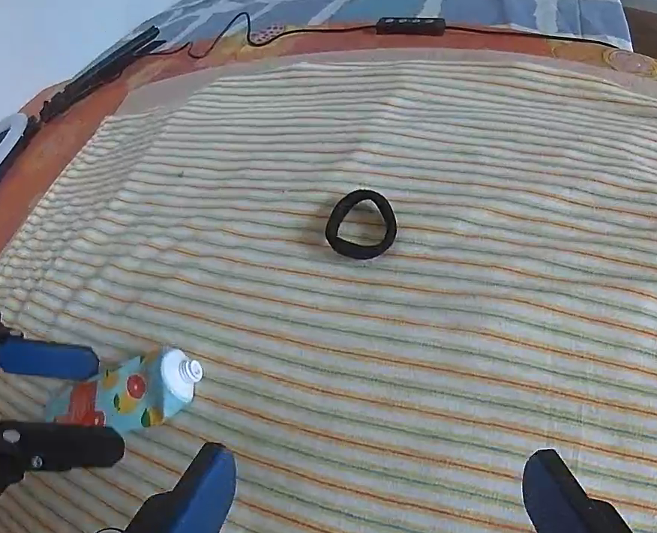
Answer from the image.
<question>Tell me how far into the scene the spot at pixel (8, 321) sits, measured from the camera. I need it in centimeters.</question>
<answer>26.7</answer>
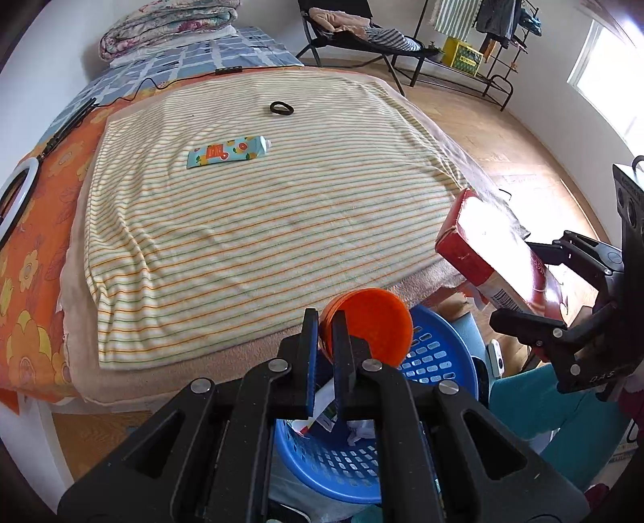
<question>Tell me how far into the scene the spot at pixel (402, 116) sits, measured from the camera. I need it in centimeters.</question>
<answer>43.2</answer>
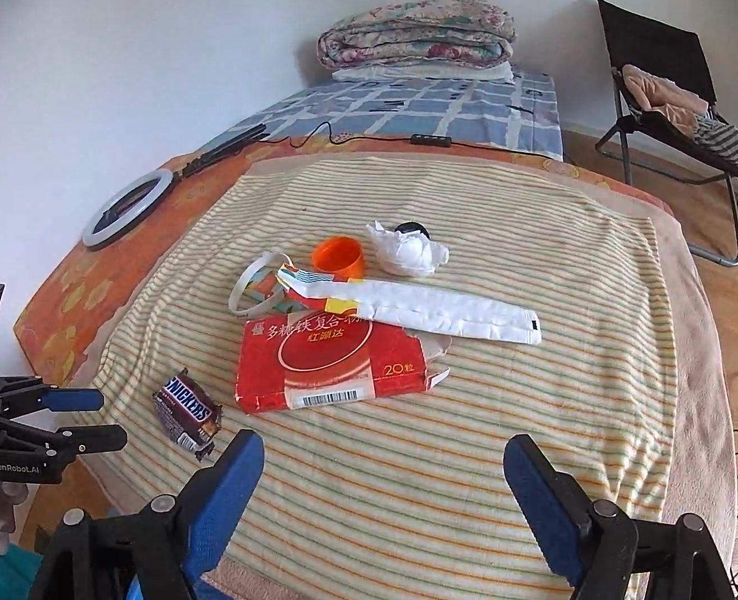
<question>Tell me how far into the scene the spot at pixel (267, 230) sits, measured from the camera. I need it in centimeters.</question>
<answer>39.4</answer>
